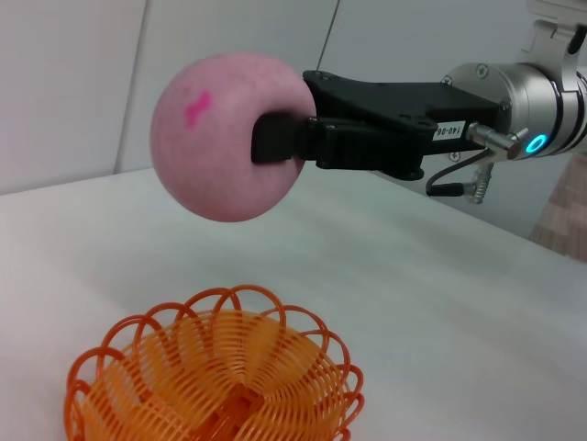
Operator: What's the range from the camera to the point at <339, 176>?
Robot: 79.6 cm
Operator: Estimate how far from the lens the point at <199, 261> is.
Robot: 44.8 cm
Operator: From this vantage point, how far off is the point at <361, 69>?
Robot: 85.4 cm
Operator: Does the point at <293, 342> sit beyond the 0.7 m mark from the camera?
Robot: no
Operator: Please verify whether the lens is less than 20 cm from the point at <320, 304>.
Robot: no
